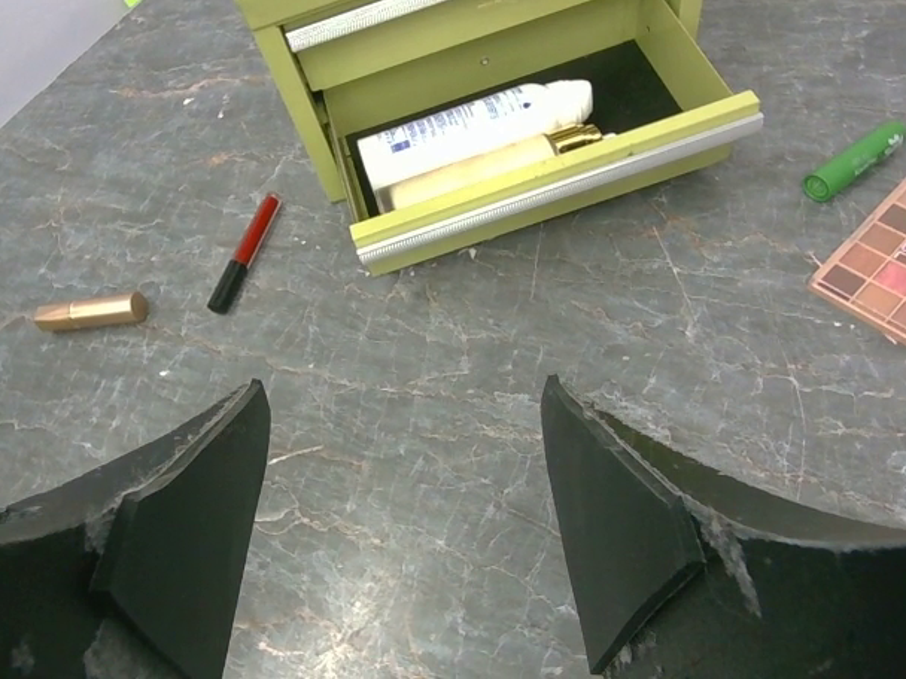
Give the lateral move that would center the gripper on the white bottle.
1.7 inches right or so.
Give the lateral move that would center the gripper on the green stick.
10.6 inches right or so.
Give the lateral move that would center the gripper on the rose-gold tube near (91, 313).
8.8 inches left or so.
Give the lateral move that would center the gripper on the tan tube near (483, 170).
1.8 inches right or so.
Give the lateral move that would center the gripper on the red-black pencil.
4.6 inches left or so.
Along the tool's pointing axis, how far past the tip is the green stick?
9.4 inches more.
